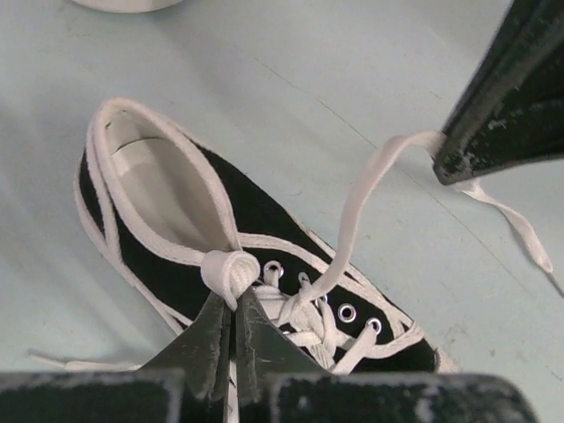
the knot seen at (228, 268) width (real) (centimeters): 1.6
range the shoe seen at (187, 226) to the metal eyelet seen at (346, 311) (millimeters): 88
